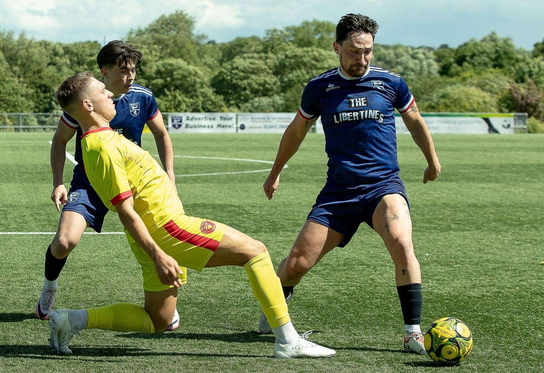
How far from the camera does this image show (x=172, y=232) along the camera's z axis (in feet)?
12.3

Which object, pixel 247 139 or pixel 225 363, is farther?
pixel 247 139

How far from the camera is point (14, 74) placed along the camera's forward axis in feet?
223

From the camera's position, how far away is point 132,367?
153 inches

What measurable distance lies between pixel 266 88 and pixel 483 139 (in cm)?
4204

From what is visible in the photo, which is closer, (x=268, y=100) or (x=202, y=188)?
(x=202, y=188)

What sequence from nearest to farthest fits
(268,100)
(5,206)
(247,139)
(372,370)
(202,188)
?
(372,370) < (5,206) < (202,188) < (247,139) < (268,100)

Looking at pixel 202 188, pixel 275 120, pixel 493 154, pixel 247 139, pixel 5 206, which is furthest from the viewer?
pixel 275 120

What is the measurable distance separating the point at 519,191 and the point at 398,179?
9.03 m

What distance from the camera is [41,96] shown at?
223ft

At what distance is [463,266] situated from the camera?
21.9 ft

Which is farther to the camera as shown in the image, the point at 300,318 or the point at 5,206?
the point at 5,206

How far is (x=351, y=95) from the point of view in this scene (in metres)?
4.56

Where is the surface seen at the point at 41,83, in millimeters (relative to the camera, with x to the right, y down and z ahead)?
(-23421, -10429, 68688)

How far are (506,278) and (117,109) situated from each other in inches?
148

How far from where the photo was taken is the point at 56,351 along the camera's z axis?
4.09 m

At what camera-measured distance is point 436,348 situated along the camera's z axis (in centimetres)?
397

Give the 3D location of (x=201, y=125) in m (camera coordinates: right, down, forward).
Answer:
(-4.27, -3.68, 41.03)

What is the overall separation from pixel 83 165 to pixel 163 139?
0.68 metres

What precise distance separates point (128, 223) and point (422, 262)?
13.5ft

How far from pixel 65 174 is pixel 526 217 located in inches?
410

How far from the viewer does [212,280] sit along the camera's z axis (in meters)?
6.06

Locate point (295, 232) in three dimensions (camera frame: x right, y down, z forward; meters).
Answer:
(0.29, 0.58, 8.52)
